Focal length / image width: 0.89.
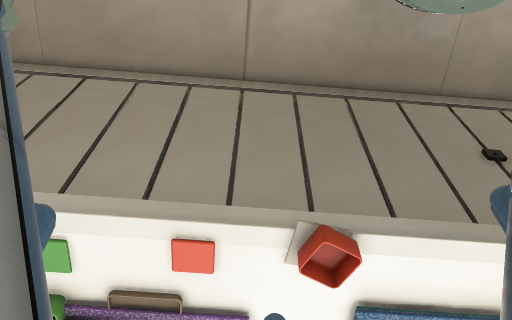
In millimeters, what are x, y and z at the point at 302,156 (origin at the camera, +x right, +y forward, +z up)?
(105, 1034, 8)

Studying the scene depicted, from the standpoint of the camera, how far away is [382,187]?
92.4 cm

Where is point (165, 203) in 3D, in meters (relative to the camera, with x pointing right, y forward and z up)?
(-0.143, 0.721, -0.069)

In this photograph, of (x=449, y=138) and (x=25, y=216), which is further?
(x=449, y=138)

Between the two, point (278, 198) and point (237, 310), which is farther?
point (278, 198)

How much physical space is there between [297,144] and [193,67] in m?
0.488

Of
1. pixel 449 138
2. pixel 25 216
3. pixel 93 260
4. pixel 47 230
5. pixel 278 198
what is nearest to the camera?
pixel 25 216

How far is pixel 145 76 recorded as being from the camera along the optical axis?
1.346 m

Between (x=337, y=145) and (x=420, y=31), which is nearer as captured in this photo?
(x=337, y=145)

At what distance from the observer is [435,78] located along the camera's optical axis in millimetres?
1366

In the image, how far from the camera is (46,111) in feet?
3.594

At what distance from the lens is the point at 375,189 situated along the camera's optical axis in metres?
0.902

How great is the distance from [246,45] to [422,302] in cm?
86.5

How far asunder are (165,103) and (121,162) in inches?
12.37

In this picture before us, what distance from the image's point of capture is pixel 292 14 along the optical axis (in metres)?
1.281

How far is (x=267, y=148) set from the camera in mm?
1017

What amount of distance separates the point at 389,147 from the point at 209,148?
42.0cm

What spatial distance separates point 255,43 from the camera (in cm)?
132.4

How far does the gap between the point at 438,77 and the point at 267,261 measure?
935 mm

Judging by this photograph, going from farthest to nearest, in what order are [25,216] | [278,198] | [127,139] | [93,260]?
[127,139] > [278,198] > [93,260] > [25,216]

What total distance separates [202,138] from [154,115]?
6.55 inches

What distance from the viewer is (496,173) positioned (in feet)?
3.269

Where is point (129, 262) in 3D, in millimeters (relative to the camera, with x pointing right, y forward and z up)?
(-198, 714, -160)
